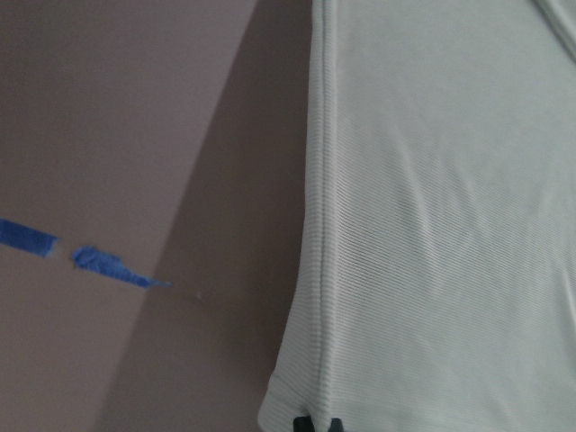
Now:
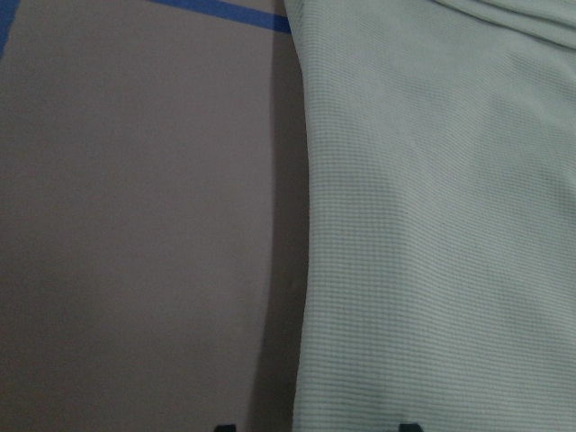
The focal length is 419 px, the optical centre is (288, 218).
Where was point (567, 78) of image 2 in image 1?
out of view
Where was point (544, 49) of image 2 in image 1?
out of view
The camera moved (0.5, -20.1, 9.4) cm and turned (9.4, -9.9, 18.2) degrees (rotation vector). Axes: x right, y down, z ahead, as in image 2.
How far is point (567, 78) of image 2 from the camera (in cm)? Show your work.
Match in image 1: out of view, so can't triangulate
Depth by eye ≈ 25.9 cm
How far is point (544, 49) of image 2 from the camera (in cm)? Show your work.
Match in image 1: out of view, so can't triangulate
Depth by eye ≈ 26.1 cm
